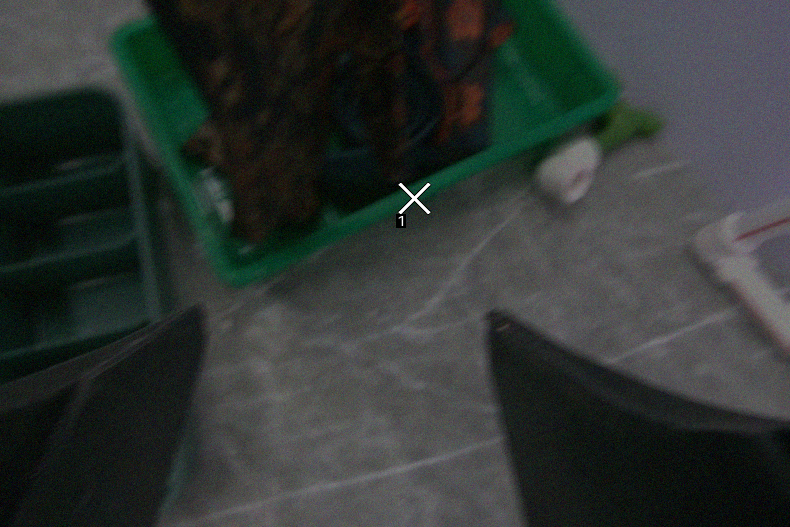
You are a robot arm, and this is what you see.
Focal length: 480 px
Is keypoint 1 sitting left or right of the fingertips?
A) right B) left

A)

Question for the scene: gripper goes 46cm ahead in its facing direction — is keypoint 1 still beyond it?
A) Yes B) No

B)

